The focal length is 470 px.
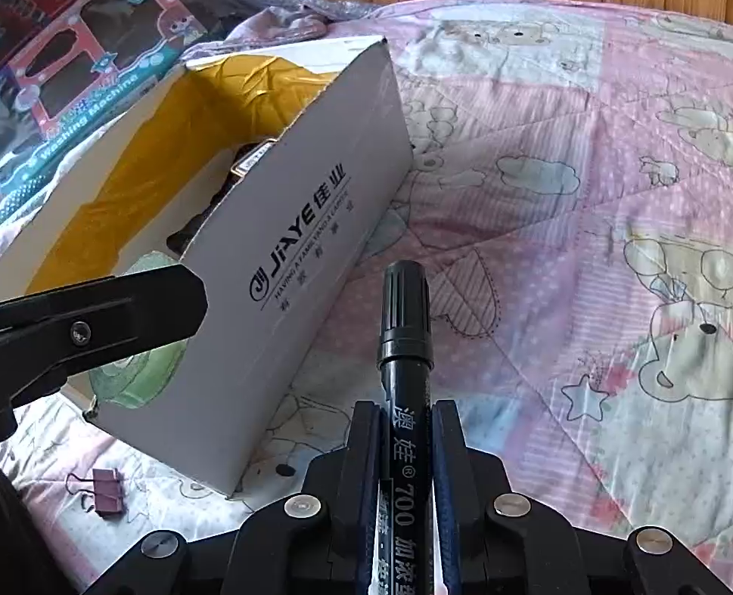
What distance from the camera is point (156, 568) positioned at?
60mm

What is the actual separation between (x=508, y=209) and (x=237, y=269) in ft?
0.660

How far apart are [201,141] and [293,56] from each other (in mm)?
154

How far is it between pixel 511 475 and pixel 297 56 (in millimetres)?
341

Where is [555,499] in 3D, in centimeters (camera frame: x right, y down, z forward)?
(9.3, 10.1, 20.3)

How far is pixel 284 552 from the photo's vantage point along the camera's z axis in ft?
0.220

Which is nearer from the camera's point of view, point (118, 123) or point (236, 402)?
point (236, 402)

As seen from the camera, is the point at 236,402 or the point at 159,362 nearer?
the point at 159,362

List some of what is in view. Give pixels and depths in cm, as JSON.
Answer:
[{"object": "black marker", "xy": [404, 475], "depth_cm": 10.6}]

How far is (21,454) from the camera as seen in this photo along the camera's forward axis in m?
0.308

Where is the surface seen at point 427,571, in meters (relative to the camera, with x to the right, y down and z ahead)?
(0.013, 0.063, 0.094)

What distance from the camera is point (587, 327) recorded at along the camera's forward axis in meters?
0.255

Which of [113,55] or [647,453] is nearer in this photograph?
[647,453]

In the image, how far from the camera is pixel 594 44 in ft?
1.492

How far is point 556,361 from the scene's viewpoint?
248 mm

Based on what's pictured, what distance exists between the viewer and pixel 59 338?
0.078 meters

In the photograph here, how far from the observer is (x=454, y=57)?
496 millimetres

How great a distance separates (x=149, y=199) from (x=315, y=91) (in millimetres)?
187
